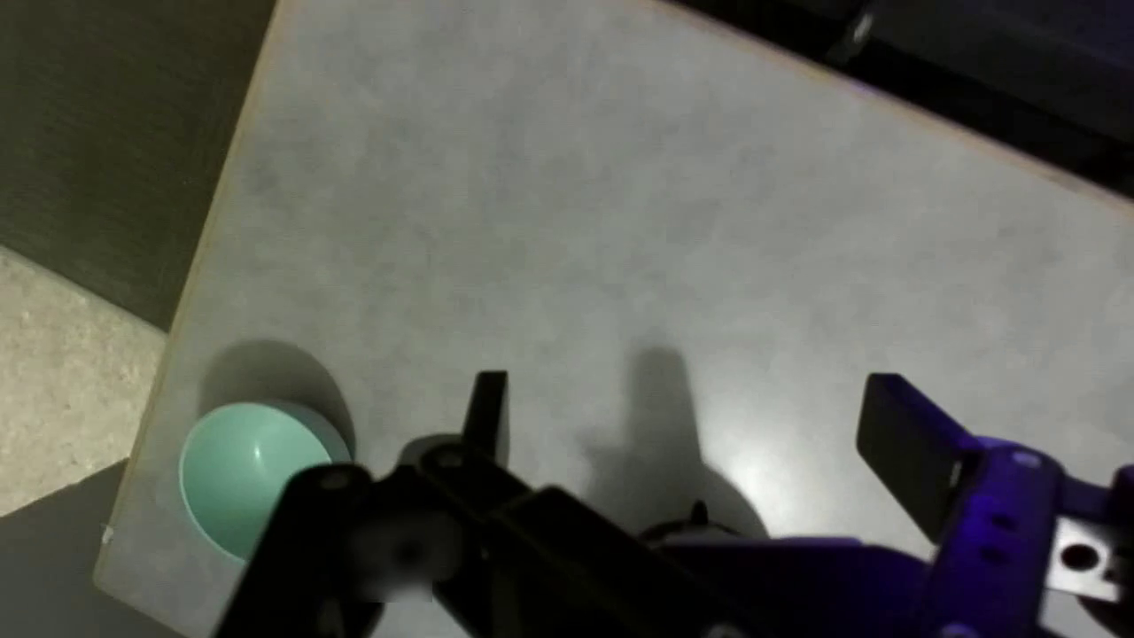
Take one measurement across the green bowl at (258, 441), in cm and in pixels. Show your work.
Physical size ~ 14.6 cm
Edge pixels: (192, 520), (307, 407)
Size in pixels = sqrt((307 - 192)**2 + (520 - 407)**2) = 161 px
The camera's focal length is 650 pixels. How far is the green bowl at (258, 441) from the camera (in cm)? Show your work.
Depth = focal length * physical size / size in pixels = 650 * 14.6 / 161 = 58.9 cm
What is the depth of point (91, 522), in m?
0.83
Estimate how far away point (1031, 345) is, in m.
0.51
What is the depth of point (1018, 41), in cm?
49.3
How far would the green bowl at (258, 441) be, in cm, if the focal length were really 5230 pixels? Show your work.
Depth = focal length * physical size / size in pixels = 5230 * 14.6 / 161 = 474.3 cm
